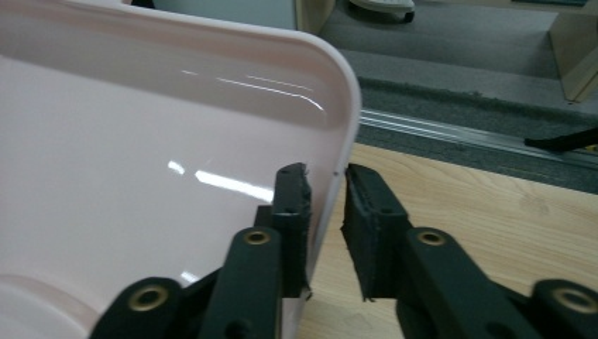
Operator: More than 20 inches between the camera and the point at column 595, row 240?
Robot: nope
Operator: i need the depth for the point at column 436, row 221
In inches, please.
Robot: It's about 11.2 inches away.
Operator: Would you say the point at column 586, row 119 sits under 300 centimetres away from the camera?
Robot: yep
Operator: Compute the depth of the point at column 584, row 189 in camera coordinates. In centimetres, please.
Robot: Approximately 94.7 centimetres.
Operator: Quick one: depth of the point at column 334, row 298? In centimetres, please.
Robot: Somewhere near 24.6 centimetres.
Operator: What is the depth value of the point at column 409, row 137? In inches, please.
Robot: Close to 44.5 inches.
